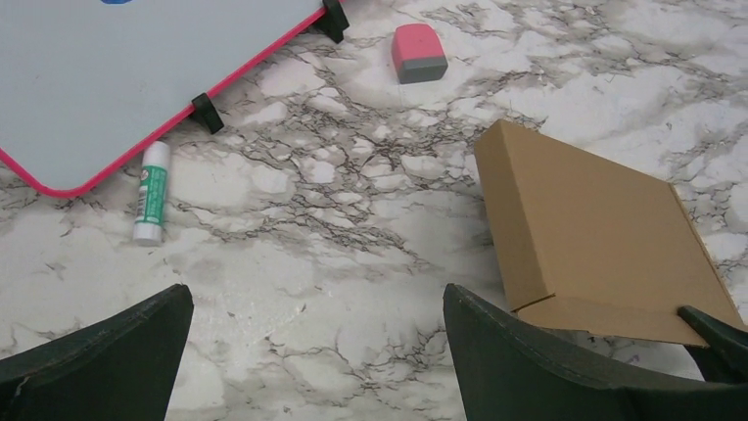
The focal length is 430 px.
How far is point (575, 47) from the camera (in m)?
0.437
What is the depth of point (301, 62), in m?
0.395
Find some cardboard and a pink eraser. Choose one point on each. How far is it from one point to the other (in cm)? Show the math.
Cardboard: at (605, 261), depth ≈ 27.1 cm
Pink eraser: at (420, 64), depth ≈ 38.3 cm
Offset in the image plane ≈ 19.9 cm
Depth offset = 38.3 − 27.1 = 11.2 cm
Straight-line distance = √(offset in the image plane² + depth offset²) = √(19.9² + 11.2²) = 22.8 cm
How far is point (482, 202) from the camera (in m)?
0.374
